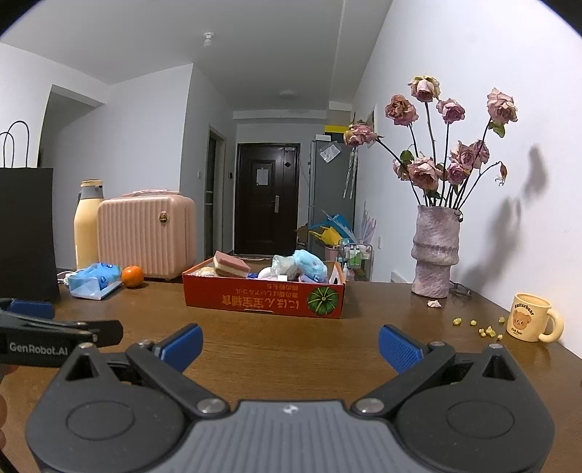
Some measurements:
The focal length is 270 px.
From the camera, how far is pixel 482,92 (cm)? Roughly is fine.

59 cm

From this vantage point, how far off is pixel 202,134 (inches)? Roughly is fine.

126 in

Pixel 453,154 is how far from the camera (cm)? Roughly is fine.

51 cm

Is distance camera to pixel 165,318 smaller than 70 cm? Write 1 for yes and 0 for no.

1

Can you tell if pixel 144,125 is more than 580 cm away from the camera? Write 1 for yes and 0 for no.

0

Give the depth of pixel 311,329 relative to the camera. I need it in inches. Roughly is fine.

19 in

